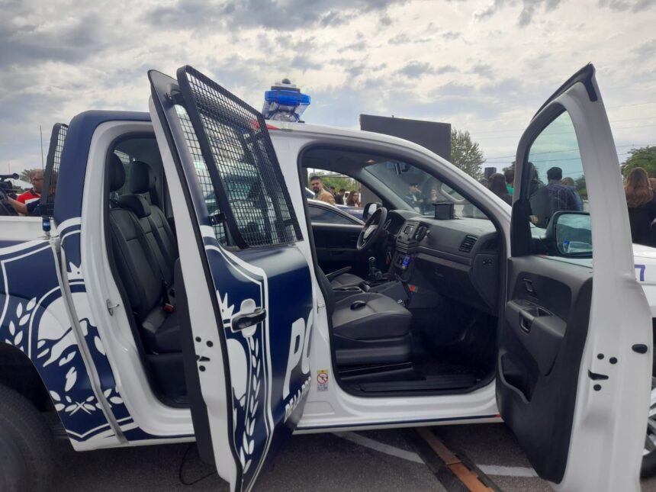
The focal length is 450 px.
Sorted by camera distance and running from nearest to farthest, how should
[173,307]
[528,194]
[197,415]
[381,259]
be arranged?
[197,415]
[528,194]
[173,307]
[381,259]

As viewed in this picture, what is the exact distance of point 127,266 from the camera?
205cm

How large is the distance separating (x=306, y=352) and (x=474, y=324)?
1.30 m

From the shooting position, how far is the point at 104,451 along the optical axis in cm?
239

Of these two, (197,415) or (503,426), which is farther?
(503,426)

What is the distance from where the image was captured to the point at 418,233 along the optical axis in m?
3.08

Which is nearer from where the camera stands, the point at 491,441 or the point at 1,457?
the point at 1,457

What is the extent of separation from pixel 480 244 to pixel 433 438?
1.10 m

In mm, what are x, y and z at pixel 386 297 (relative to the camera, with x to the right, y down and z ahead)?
(344, 302, 2666)

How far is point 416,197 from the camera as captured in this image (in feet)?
10.6

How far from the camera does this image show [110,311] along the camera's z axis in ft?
5.82

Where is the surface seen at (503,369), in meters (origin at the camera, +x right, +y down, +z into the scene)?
(0.76, 0.53, 1.95)

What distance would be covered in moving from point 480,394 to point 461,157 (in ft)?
118

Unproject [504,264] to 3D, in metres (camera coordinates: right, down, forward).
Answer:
(0.86, 0.09, 2.21)

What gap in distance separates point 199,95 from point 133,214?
1.14 meters

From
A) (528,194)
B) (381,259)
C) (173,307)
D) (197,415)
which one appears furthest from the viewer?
(381,259)

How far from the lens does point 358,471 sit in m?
2.23

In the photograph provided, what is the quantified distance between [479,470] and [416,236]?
1462 millimetres

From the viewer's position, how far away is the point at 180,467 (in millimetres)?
2176

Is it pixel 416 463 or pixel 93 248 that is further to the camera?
pixel 416 463

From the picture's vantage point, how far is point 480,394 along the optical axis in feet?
7.08

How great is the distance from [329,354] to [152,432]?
0.79m

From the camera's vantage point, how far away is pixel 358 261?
3.97 meters
